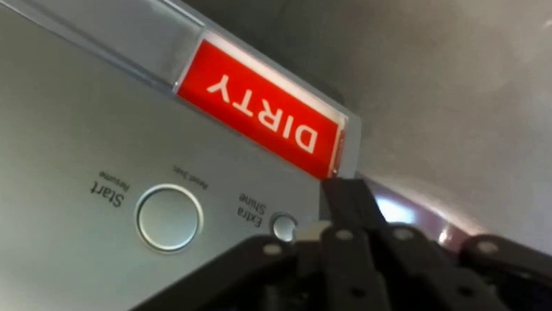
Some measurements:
Can you tell me whether the smaller Extra Shine button located at 283,226 or the spot at 538,224 is closer to the camera?
The smaller Extra Shine button located at 283,226 is closest.
Identify the one closer to the camera: the large round Start button located at 168,218 or the red DIRTY label located at 261,108.
The large round Start button is nearer.
The spot at 328,283 — depth?
It's roughly 10.1 cm from the lens.
How far away from the viewer does the spot at 255,269 sit?
I'd say 11.2 cm.
Give me the depth of the spot at 303,193.
Close to 20.6 cm.
distance from the red DIRTY label located at 261,108 to the spot at 134,156?
Around 6.8 cm.
The smaller Extra Shine button located at 283,226 is how far from the large round Start button located at 168,218?
About 4.5 cm.
